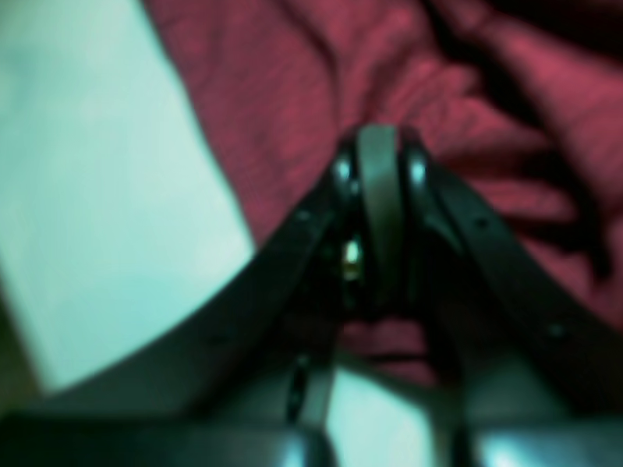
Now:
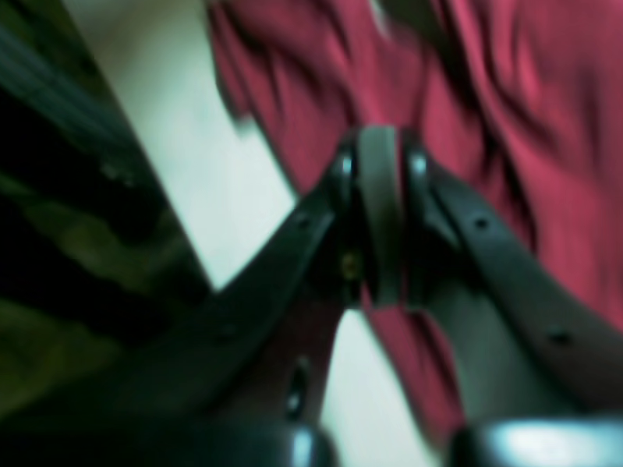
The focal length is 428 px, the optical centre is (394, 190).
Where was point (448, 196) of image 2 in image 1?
on the gripper
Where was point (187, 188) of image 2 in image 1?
[6, 181]
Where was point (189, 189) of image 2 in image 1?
[9, 183]
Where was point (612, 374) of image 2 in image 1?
on the gripper
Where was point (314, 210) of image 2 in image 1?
on the gripper
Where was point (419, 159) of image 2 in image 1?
on the gripper
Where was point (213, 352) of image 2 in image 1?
on the gripper
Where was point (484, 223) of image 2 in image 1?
on the gripper
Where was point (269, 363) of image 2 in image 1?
on the gripper
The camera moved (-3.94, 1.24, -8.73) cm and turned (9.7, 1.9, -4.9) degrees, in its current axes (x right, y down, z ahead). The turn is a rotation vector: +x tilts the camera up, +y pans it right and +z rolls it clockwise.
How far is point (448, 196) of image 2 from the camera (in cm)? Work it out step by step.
In image 1: it moves with the camera, so can't triangulate
Depth ≈ 9.0 cm
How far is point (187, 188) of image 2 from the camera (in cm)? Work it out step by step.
In image 1: (6, 181)
Lens distortion: small
Corrected for the turn = (6, 181) rotated by (-9.7, -1.9, 4.9) degrees = (-23, 220)
Parallax in x = -23 - 187 = -210 px
Pixels from centre = -23 - 394 = -417 px
Depth = (focal length * move right - pixels from centre * move ahead) / parallax = (428 * (-3.94) - (-417) * (-8.73)) / (-210) = (-1686.32 - 3640.41) / (-210) = -5326.73 / (-210) = 25.4 cm
